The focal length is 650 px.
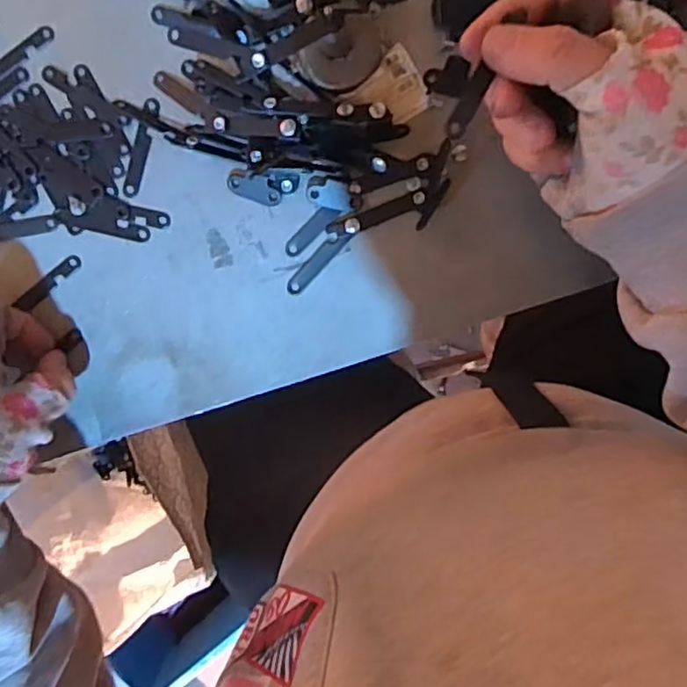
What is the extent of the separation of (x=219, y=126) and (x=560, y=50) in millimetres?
169

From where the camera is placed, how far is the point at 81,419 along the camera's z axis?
367 mm

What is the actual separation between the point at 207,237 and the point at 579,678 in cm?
26.4

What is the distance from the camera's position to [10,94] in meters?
0.345

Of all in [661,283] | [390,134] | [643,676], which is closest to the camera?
[643,676]

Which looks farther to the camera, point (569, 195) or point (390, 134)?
point (390, 134)

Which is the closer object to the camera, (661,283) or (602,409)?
(661,283)

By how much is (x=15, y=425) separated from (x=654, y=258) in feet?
0.953

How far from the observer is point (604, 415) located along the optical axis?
0.439 meters

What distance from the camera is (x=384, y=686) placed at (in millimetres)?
251

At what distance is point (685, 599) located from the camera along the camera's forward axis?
234mm

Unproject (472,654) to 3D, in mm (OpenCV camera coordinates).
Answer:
(51, 123, 257)

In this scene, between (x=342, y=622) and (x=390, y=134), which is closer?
(x=342, y=622)

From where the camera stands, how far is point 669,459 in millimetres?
321

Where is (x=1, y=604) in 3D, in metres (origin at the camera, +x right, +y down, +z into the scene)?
(-0.151, 0.115, 0.287)

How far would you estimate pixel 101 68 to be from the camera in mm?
341

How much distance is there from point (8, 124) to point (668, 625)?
0.381m

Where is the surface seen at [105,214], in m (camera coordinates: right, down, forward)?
(-0.127, -0.069, 0.349)

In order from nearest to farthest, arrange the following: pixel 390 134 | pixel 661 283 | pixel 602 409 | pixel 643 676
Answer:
pixel 643 676
pixel 661 283
pixel 390 134
pixel 602 409

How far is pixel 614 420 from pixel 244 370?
0.807 feet

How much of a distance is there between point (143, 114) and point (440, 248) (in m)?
0.172

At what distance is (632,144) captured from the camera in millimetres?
234

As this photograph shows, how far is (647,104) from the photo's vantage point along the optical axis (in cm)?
22.9
